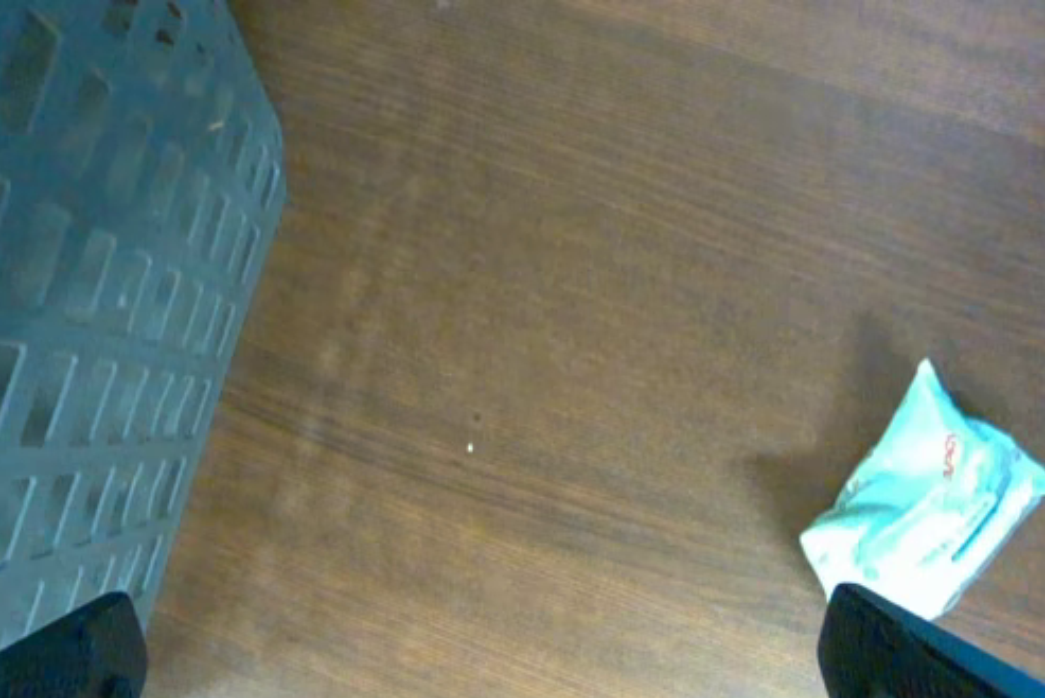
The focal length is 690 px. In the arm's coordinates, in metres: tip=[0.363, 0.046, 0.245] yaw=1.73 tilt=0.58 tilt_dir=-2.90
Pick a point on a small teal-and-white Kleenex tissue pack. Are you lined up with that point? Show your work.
Small teal-and-white Kleenex tissue pack: at (944, 489)
Going straight down, the gripper lands at: (514, 512)
Gap right in the picture ~ 0.193 m
Gap up in the picture ~ 0.015 m
Picture right, in the arm's axes = (cos(yaw), sin(yaw)) = (cos(1.73), sin(1.73)) = (-0.159, 0.987)
Picture up, in the arm's axes = (-sin(yaw), cos(yaw)) = (-0.987, -0.159)
Move = gap right * picture right + gap up * picture up = 0.193 * (-0.159, 0.987) + 0.015 * (-0.987, -0.159) = (-0.045, 0.188) m
New position = tip + move = (0.363, 0.046) + (-0.045, 0.188) = (0.318, 0.234) m
Distance to move = sqrt((-0.045)**2 + 0.188**2) = 0.193 m
Lined up (within 0.02 m)? 0.193 >= 0.02, so no
